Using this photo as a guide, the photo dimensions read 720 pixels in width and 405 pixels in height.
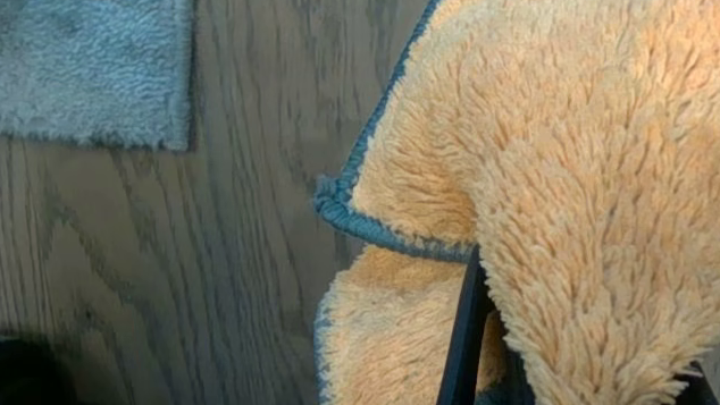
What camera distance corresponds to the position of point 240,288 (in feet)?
1.577

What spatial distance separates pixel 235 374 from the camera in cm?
50.5

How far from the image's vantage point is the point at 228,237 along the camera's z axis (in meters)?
0.470

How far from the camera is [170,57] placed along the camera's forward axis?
42.7 centimetres

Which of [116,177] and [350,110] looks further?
[116,177]

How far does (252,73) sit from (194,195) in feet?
0.283

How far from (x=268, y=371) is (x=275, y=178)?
13.7cm

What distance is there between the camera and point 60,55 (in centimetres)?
42.8

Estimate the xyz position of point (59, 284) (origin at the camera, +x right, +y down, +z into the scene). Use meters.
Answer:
(-0.192, 0.054, 0.510)

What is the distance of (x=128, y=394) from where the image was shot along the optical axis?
0.529 m

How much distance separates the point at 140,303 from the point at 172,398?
2.93 inches

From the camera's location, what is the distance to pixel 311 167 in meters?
0.442

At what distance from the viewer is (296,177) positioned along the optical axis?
0.446 m

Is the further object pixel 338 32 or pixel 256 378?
pixel 256 378

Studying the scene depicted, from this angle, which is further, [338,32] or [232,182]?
[232,182]

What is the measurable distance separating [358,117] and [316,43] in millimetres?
45

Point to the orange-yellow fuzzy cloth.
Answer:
(677, 86)

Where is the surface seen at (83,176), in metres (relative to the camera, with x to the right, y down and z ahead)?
(-0.164, -0.014, 0.478)
